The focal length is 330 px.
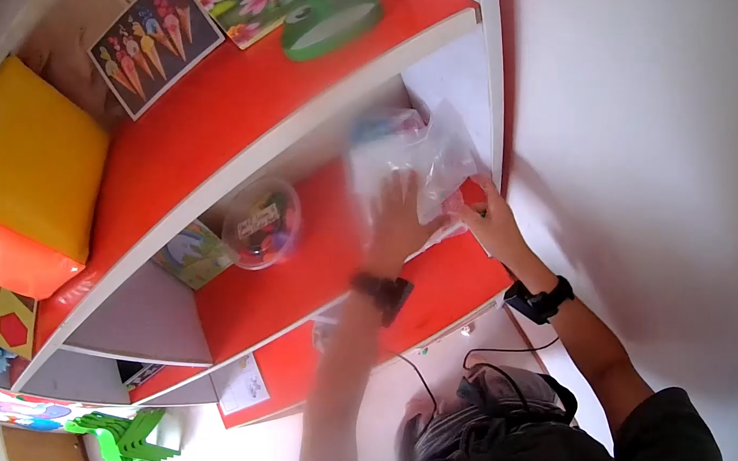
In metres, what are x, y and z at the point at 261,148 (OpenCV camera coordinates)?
(-0.074, -0.056, 0.216)

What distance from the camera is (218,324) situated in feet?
2.028

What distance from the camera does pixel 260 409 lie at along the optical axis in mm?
896

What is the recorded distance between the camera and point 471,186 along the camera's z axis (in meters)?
0.454

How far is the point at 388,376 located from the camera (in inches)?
62.29

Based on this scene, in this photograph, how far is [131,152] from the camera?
29.8 cm

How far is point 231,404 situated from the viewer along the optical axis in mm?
932

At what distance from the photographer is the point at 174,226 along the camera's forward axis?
0.748 ft

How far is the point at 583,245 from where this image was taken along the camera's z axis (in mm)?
379

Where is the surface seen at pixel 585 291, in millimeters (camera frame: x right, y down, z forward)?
(332, 98, 423)

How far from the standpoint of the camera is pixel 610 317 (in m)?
0.363

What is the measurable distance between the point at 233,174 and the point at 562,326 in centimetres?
39.7

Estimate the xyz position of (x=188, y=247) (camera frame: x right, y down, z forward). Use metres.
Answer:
(-0.361, 0.038, 0.591)

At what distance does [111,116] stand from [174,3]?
18.8 centimetres
